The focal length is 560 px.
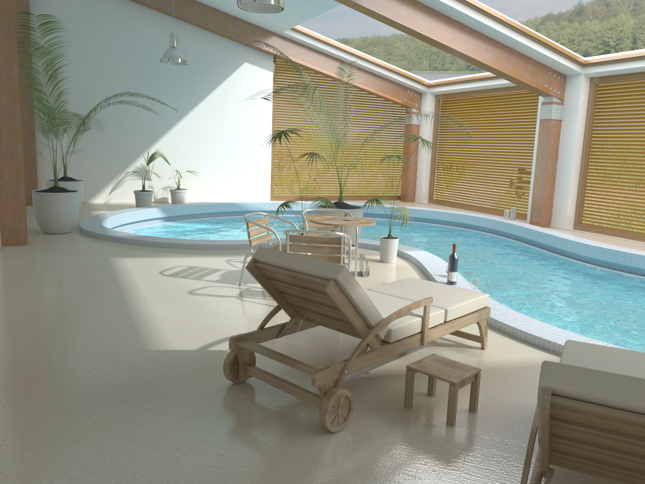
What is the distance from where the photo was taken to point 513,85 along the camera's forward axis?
12729mm

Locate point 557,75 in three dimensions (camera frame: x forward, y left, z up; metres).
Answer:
(11.07, -4.66, 3.30)

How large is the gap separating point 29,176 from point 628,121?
12094 mm

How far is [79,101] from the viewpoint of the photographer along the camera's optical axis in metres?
12.3

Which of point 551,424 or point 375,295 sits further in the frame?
point 375,295

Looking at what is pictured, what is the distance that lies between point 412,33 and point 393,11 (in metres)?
0.61

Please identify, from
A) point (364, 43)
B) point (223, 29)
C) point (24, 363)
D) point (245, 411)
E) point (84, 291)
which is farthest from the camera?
point (364, 43)

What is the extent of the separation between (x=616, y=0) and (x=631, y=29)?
1032 mm

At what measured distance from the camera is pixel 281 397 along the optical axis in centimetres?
331

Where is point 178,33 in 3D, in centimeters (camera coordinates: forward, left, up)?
(1295, 334, 484)

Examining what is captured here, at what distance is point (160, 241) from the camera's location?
7.86 metres

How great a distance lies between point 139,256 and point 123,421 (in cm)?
448

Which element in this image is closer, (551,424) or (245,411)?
(551,424)

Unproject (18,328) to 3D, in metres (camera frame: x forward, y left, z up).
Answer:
(4.32, 2.35, -0.67)

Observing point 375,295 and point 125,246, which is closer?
point 375,295

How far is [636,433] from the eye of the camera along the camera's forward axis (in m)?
1.59

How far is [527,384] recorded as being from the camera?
3.63 meters

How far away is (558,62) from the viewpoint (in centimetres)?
1056

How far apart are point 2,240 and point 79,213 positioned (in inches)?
139

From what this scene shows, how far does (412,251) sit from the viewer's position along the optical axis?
7781 millimetres

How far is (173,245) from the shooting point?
7.77 metres

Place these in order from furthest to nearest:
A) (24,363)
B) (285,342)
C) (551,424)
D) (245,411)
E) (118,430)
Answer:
(285,342) > (24,363) > (245,411) > (118,430) > (551,424)

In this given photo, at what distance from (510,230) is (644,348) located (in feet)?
21.1
